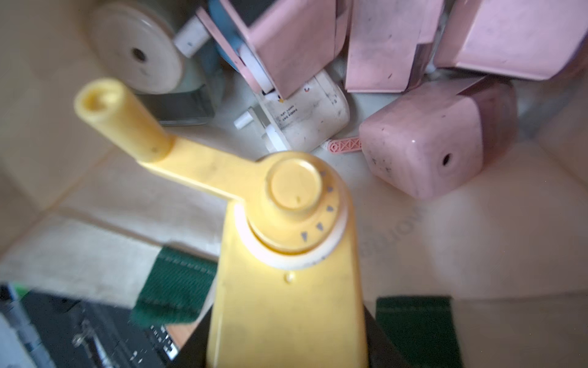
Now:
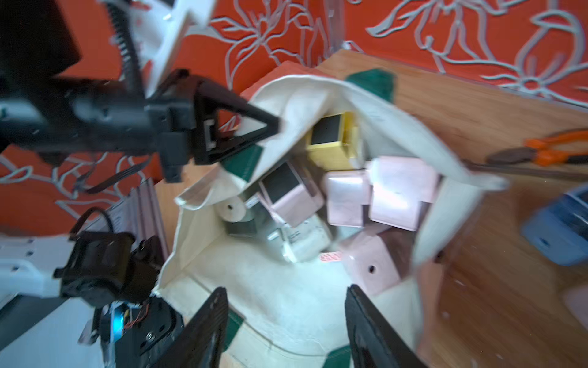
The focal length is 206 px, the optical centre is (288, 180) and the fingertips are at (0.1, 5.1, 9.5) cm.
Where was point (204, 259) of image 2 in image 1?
[110, 176]
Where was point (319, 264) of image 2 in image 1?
[329, 157]
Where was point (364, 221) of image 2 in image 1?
[411, 80]
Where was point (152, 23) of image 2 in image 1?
out of view
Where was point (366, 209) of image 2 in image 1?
[424, 52]
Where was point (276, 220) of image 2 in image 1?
[251, 84]
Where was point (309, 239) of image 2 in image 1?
[314, 120]
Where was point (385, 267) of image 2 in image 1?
[469, 153]
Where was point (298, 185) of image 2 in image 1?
out of view
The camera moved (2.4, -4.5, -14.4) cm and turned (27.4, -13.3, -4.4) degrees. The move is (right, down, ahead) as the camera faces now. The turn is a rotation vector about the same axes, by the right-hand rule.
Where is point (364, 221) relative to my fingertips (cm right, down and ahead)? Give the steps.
Same point in image 1: (411, 80)
Lens distortion: small
Corrected for the turn = (411, 80) rotated by (-27.4, 13.3, 4.4) degrees = (474, 190)
Disparity in x = 474 - 364 = 110 px
Pixels from centre = 474 - 288 = 186 px
Depth = (focal length * move right - pixels from centre * move ahead) / disparity = (206 * 2.4 - 186 * (-14.4)) / 110 = (494.4 - (-2678.4)) / 110 = 3172.8 / 110 = 28.8 cm
Right of the camera ~ 10.7 cm
Down from the camera ~ 5.4 cm
Offset = (right, down, depth) - fingertips = (10.7, 5.4, 28.8) - (0.1, 5.1, 9.5) = (10.6, 0.3, 19.3) cm
If I closed now, would that point be between the fingertips? no
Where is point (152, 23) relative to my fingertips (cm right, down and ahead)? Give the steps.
Same point in image 1: out of view, so can't triangulate
Depth ~ 13.8 cm
Right of the camera ~ -9.1 cm
Down from the camera ~ -9.8 cm
Offset = (right, down, depth) - fingertips = (-9.1, -9.8, 13.8) - (0.1, 5.1, 9.5) = (-9.2, -14.9, 4.3) cm
If I closed now, would that point be between the fingertips? no
